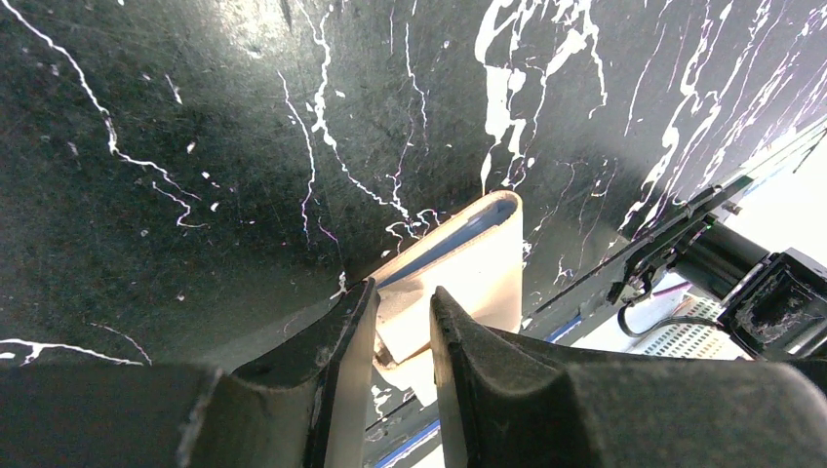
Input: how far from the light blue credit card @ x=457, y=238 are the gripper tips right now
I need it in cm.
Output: 3.1 cm away.
